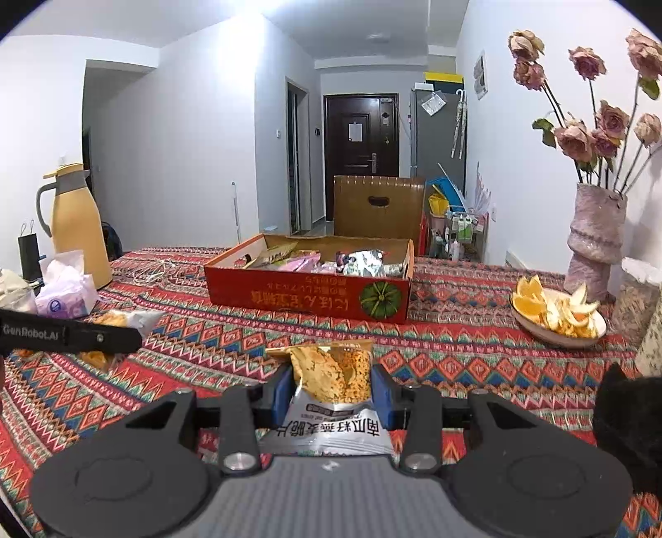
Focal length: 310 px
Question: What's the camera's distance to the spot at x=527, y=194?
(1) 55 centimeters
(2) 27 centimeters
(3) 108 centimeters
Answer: 3

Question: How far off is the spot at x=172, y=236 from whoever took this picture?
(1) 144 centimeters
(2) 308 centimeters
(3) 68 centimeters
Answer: 2

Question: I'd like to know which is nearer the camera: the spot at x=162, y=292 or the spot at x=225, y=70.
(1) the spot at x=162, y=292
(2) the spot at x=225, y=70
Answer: 1

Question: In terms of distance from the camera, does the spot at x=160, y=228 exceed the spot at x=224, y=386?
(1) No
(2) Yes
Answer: 2

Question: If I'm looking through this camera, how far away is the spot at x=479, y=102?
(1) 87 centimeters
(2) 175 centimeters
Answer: 2

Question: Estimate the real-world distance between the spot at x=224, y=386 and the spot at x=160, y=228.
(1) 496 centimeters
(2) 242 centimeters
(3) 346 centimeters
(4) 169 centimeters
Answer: 3

